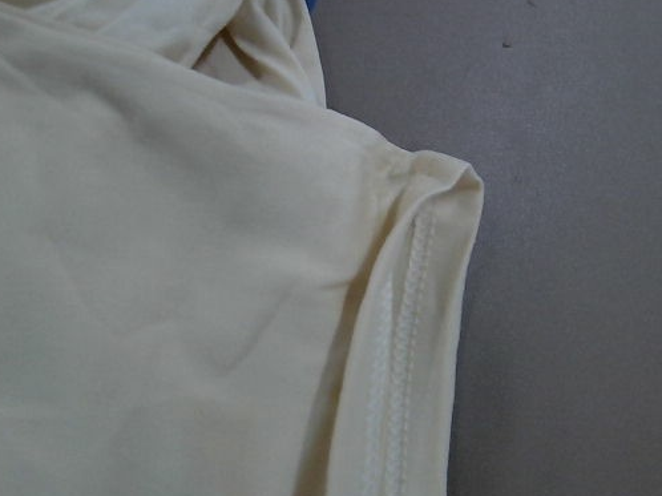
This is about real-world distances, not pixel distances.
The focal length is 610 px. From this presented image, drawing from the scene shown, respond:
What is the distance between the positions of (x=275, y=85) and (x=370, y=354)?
0.090m

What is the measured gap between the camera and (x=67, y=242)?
0.575 feet

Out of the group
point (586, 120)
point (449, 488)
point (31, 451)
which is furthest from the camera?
point (586, 120)

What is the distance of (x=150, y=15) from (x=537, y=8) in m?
0.138

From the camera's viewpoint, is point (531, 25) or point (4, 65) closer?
point (4, 65)

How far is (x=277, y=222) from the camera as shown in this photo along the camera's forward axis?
18.8 centimetres

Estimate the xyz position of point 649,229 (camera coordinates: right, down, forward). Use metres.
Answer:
(0.110, -0.006, 0.213)

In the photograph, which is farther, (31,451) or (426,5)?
(426,5)

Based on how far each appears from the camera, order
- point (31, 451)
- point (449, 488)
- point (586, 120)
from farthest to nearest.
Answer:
point (586, 120) > point (449, 488) > point (31, 451)

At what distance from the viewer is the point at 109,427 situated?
0.540 feet

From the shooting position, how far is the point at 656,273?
210mm

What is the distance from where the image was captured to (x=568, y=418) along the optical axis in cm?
19.4

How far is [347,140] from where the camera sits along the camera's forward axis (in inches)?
7.57

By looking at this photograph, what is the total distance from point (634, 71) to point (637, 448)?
133 mm

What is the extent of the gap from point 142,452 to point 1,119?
4.24 inches

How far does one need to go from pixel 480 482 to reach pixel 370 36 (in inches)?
5.91

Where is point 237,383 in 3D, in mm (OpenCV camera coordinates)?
(-27, 39, 176)

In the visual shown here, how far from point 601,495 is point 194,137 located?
165 millimetres

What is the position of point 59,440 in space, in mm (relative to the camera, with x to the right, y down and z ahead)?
(-71, 51, 161)

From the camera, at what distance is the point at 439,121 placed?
0.211 metres

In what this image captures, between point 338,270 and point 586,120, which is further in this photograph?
point 586,120

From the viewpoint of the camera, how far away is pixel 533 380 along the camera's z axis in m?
0.195

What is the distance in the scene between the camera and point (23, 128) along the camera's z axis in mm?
184
